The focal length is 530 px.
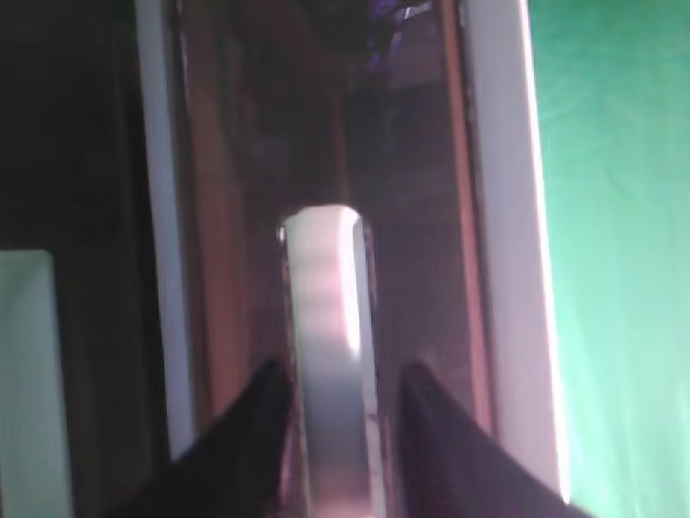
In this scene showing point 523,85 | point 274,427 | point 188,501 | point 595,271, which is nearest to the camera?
point 188,501

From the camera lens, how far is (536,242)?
13.4 cm

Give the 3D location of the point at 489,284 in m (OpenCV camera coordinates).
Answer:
(0.037, 0.007, 0.137)

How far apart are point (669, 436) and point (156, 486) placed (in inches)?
13.82

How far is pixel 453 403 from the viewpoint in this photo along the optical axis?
0.097 meters

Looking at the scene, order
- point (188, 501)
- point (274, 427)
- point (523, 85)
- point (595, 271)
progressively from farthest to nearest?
point (595, 271) > point (523, 85) > point (274, 427) > point (188, 501)

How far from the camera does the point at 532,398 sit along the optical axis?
136 millimetres

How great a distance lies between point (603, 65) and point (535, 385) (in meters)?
0.278

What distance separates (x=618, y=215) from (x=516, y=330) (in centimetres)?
24.0

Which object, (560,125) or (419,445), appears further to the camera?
(560,125)

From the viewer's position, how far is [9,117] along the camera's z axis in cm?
15.6

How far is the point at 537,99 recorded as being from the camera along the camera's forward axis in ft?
1.120

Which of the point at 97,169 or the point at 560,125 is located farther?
the point at 560,125

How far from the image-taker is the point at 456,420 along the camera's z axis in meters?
0.090

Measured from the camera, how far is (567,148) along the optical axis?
13.32 inches

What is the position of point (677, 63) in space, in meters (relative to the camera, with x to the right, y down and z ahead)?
(0.206, -0.121, 0.330)

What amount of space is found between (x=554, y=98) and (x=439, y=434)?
0.309m

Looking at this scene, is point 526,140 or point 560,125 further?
point 560,125

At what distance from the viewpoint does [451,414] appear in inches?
3.62

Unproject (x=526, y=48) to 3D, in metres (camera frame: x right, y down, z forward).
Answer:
(0.046, -0.053, 0.133)

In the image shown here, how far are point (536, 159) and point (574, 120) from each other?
0.772ft

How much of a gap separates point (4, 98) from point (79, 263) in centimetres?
5.4

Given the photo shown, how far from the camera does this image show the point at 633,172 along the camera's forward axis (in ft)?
1.093
